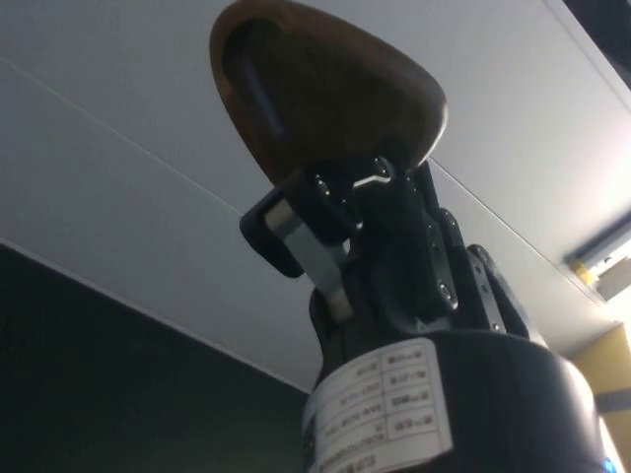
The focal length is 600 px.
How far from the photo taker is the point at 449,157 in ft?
4.933

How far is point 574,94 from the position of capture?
145.6cm

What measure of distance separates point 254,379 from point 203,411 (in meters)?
0.234

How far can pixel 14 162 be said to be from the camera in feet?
4.321

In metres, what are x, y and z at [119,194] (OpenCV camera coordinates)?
(-0.468, -0.125, 1.426)

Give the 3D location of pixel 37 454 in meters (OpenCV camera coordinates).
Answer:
(-0.618, 0.459, 1.337)

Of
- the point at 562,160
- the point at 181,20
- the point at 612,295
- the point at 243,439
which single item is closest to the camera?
the point at 181,20

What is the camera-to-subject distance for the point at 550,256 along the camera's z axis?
1.823 metres

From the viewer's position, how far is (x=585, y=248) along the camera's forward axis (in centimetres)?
183.1

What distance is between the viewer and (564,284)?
1.909 m

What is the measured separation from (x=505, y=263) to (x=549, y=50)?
0.654m

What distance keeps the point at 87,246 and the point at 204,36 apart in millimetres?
603

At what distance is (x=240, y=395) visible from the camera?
1.833m

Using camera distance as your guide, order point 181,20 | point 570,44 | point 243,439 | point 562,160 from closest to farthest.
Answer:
1. point 181,20
2. point 570,44
3. point 562,160
4. point 243,439

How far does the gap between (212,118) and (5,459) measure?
33.67 inches

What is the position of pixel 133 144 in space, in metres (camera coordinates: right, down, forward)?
(-0.414, -0.232, 1.358)

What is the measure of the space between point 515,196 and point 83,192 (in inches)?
43.49

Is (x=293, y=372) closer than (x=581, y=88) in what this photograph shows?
No

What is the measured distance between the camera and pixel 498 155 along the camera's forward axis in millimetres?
1532

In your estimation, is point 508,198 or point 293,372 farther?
point 293,372

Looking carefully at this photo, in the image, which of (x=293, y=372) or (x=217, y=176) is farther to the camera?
(x=293, y=372)

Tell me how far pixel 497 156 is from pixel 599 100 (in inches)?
10.67

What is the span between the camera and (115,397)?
1524 mm
